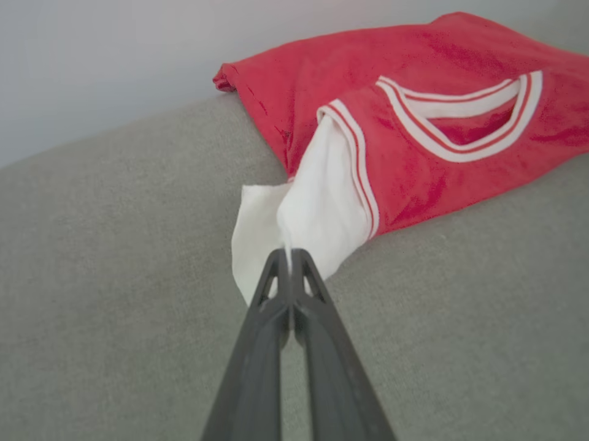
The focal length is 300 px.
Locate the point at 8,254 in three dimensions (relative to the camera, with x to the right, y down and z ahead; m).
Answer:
(-0.238, 0.029, 0.241)

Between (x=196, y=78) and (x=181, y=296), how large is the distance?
0.988 feet

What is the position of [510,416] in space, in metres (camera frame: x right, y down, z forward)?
(0.146, 0.133, 0.202)

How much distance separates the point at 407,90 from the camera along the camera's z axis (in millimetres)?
264

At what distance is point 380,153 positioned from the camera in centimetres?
22.5

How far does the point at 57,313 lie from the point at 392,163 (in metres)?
0.276

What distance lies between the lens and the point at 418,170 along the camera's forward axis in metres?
0.236

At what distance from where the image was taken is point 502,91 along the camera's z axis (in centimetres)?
26.4

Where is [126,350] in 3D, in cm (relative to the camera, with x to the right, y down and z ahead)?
(-11.8, 9.1, 21.0)

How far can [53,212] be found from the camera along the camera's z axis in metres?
0.256

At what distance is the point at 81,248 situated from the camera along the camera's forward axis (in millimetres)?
241

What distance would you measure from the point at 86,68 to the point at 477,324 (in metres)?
0.460

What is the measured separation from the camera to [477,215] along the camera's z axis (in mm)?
255

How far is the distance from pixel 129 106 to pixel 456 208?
1.334ft

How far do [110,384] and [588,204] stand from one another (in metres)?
0.415

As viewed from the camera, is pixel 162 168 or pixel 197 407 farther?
pixel 162 168

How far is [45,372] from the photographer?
20.5cm

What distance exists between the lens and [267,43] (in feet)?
1.265

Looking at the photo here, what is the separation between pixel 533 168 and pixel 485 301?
0.126 metres

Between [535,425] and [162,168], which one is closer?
[535,425]

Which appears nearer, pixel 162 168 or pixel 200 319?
pixel 200 319
